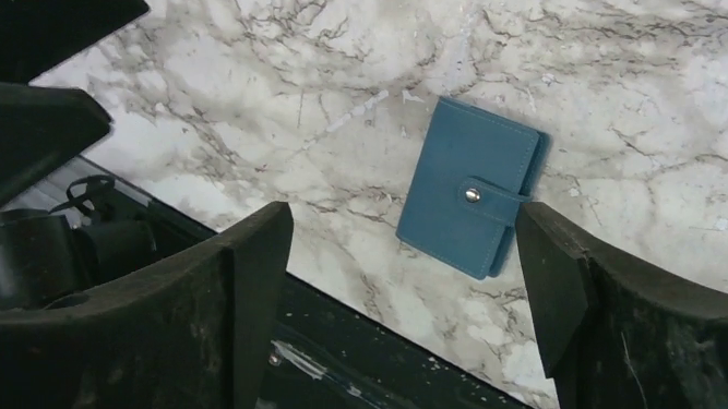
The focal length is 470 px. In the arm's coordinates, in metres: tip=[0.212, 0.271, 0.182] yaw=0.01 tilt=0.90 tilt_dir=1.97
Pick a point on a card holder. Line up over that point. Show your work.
Card holder: pixel (482, 155)
Going straight down, the gripper lands at: (523, 167)
Gap right in the image ≈ -0.026 m
Gap up in the image ≈ 0.007 m
Image right, in the arm's axes = (cos(yaw), sin(yaw)) = (cos(0.01), sin(0.01)) = (1.000, 0.010)
Image up, in the arm's axes = (-sin(yaw), cos(yaw)) = (-0.010, 1.000)
Move = gap right × image right + gap up × image up = -0.026 × (1.000, 0.010) + 0.007 × (-0.010, 1.000) = (-0.026, 0.007) m
Goal = tip + move = (0.212, 0.271) + (-0.026, 0.007) = (0.186, 0.278) m
Length of the move = √((-0.026)² + 0.007²) = 0.027 m
Lined up to begin with (within 0.02 m)? 0.027 ≥ 0.02, so no
